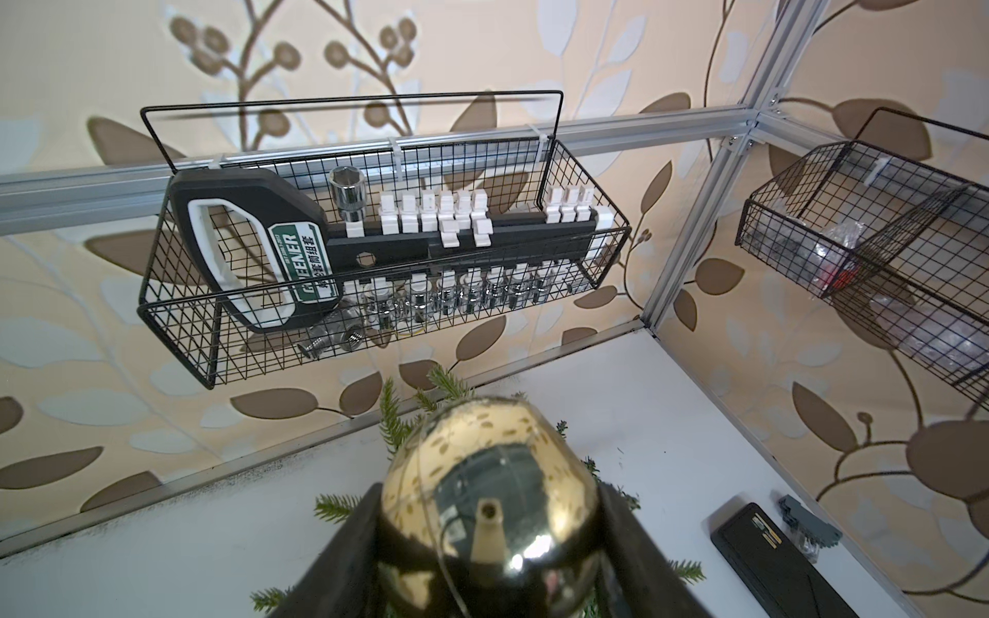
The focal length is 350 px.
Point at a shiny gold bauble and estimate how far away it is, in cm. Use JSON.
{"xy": [489, 494], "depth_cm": 7.0}
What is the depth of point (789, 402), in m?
0.598
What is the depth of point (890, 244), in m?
0.405
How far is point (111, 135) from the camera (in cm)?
27.4
